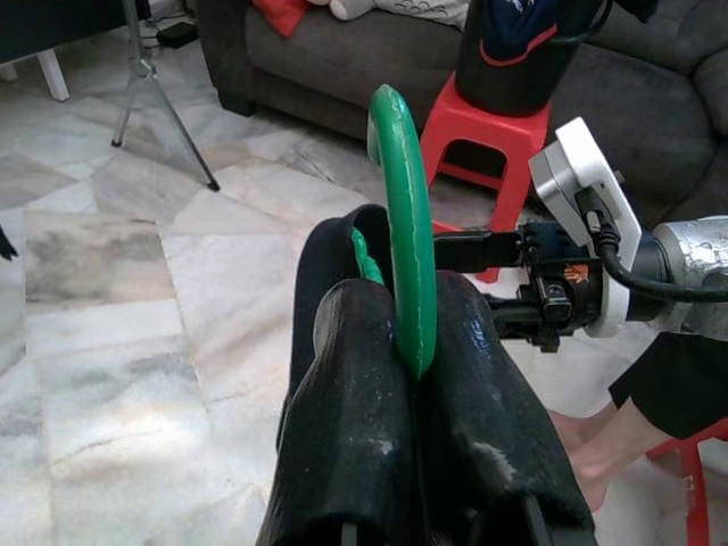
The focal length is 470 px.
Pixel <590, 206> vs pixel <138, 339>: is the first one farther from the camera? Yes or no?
no
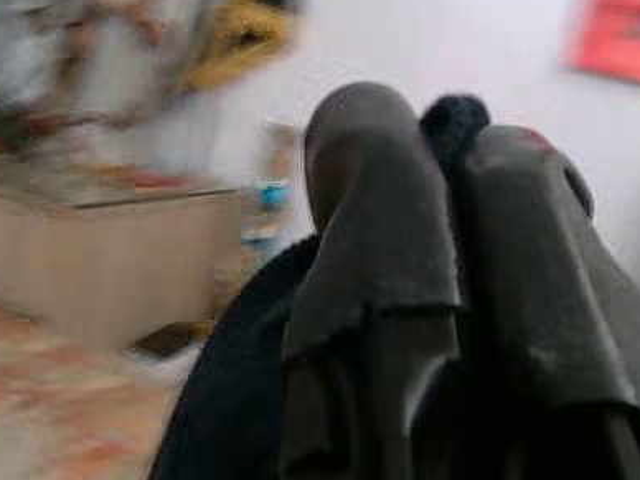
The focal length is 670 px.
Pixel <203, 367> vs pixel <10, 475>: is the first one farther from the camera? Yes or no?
no
